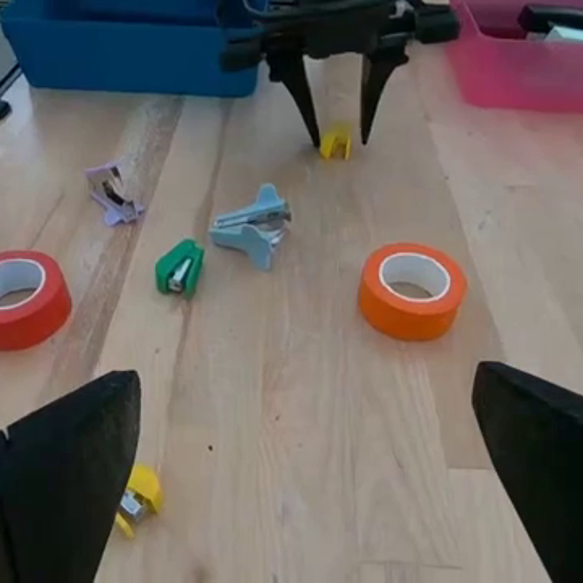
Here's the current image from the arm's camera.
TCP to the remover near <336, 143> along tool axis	368 millimeters
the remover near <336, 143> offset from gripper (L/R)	right 56 millimeters
